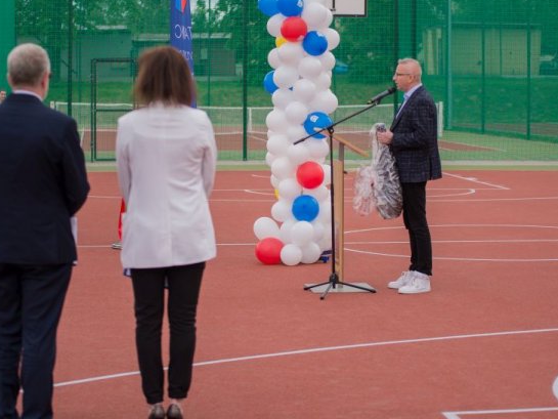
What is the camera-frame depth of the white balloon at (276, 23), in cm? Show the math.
Edge pixels: (276, 14), (276, 36)
Physical size across the line of sight ≈ 21.1 cm
Size in pixels = 36 − 14 = 22 px
Focal length ≈ 1160 px
Depth = focal length × physical size / size in pixels = 1160 × 21.1 / 22 = 1112.5 cm
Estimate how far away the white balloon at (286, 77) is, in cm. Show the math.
Edge pixels: (273, 77), (298, 77)
Physical size across the line of sight ≈ 23.9 cm
Size in pixels = 298 − 273 = 25 px
Depth = focal length × physical size / size in pixels = 1160 × 23.9 / 25 = 1109.0 cm
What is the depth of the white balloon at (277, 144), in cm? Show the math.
Edge pixels: (266, 144), (291, 144)
Physical size across the line of sight ≈ 23.1 cm
Size in pixels = 291 − 266 = 25 px
Depth = focal length × physical size / size in pixels = 1160 × 23.1 / 25 = 1071.8 cm
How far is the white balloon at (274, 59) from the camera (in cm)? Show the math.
Edge pixels: (272, 49), (276, 68)
Physical size across the line of sight ≈ 19.0 cm
Size in pixels = √((276 − 272)² + (68 − 49)²) = 19 px
Depth = focal length × physical size / size in pixels = 1160 × 19.0 / 19 = 1160.0 cm
